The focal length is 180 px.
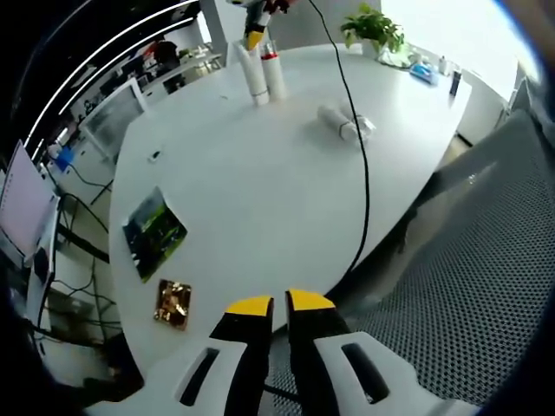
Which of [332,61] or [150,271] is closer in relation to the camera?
[150,271]

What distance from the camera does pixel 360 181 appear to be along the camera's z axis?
0.246 metres

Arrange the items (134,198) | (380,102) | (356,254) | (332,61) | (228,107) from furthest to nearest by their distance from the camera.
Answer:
(332,61) > (228,107) > (380,102) > (134,198) > (356,254)

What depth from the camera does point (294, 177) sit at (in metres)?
0.267

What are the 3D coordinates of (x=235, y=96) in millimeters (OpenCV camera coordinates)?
(-142, -347, 487)

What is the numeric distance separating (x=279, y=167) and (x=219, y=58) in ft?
8.583

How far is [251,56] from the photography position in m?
0.304

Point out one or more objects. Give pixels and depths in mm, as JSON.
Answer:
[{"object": "red-capped bottle", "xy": [273, 74], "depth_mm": 361}, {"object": "white tube", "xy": [252, 78], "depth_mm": 349}]

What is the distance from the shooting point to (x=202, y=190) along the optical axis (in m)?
0.282

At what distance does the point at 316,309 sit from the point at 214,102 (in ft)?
2.000

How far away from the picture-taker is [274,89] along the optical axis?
39.8cm

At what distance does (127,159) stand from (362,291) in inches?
27.12

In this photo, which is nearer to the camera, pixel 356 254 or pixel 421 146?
pixel 356 254

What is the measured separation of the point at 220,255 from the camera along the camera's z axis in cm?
21.8

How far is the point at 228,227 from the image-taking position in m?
0.238

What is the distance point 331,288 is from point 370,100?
18.03 inches

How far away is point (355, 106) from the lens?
1.198ft

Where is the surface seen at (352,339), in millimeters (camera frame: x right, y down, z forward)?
(29, 52, 55)
